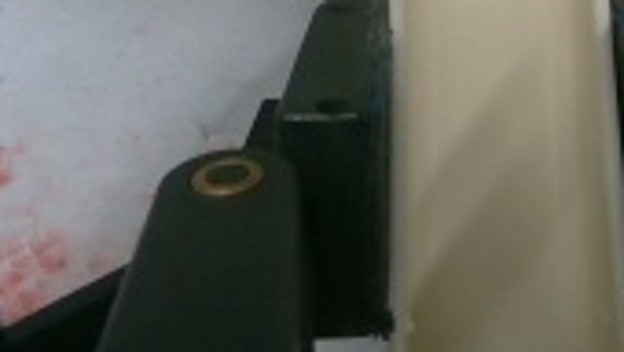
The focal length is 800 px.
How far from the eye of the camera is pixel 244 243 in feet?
0.198

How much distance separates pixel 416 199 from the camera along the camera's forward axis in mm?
92

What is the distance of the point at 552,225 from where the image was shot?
0.089 m

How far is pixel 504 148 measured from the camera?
3.57 inches

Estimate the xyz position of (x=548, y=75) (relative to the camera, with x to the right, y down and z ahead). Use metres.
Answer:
(0.028, -0.012, 0.090)

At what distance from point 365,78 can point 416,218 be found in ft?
0.077

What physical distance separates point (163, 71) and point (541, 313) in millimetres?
64

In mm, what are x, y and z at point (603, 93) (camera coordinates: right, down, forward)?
(31, -9, 82)

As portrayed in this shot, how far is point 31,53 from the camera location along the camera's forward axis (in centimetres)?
12.3

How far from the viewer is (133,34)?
120 mm

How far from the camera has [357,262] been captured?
2.88 inches

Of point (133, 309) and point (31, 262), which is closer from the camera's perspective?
point (133, 309)

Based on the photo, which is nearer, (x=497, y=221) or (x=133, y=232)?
(x=497, y=221)

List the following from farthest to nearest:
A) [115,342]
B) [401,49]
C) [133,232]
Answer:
[133,232]
[401,49]
[115,342]

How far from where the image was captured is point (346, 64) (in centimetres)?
7.7

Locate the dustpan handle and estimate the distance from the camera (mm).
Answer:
(508,218), 90 mm

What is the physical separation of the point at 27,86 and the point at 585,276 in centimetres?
8.4

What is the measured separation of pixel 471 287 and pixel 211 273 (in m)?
0.041
